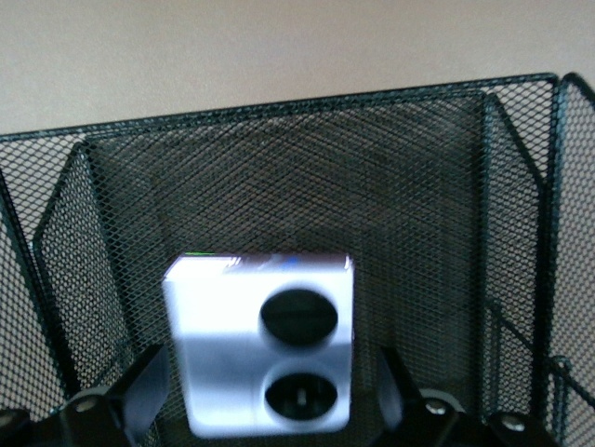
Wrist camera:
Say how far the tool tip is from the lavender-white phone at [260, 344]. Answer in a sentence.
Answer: Distance from the claw tips to the lavender-white phone at [260, 344] is estimated at 1.7 centimeters.
